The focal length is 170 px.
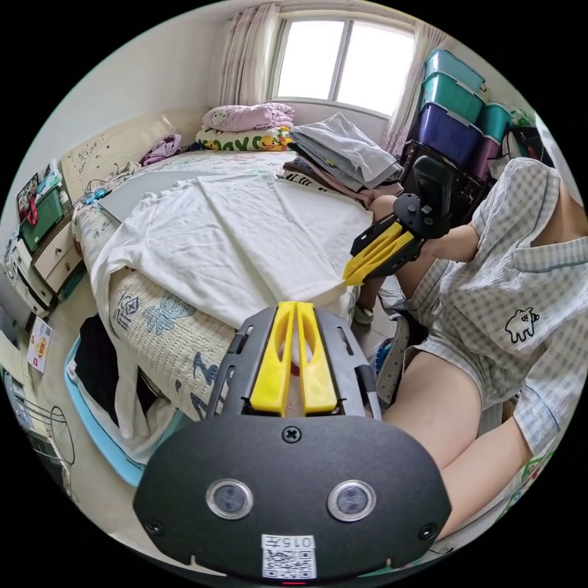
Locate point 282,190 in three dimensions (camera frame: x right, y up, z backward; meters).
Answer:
(-0.044, 0.336, -0.470)

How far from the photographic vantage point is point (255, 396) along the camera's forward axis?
0.203 ft

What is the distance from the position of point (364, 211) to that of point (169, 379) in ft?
2.078

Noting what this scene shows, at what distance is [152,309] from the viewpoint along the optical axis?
8.74 inches

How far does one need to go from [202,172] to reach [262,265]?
789mm

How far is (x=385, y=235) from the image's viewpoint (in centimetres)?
17.8

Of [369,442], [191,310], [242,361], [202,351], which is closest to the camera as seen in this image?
[369,442]

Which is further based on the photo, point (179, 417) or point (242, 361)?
point (179, 417)

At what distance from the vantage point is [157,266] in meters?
0.258

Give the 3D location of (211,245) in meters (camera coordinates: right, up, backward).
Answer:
(-0.161, 0.101, -0.294)

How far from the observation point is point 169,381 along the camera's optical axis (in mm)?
181

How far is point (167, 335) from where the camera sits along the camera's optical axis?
20.1 cm

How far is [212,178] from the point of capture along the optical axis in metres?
0.515

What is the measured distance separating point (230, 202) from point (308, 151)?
403 millimetres

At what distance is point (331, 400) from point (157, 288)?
1.070 feet

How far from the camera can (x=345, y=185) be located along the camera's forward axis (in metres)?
0.523

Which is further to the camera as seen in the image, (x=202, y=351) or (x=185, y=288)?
(x=185, y=288)

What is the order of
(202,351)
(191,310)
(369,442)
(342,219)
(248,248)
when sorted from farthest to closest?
(342,219), (248,248), (191,310), (202,351), (369,442)

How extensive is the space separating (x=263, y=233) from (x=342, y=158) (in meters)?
0.466

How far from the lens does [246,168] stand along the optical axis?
0.683 m

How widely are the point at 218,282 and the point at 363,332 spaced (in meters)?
0.766

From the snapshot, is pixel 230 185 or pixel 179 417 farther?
pixel 230 185

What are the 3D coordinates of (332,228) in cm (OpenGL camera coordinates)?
(8.3, 16.3, -37.3)
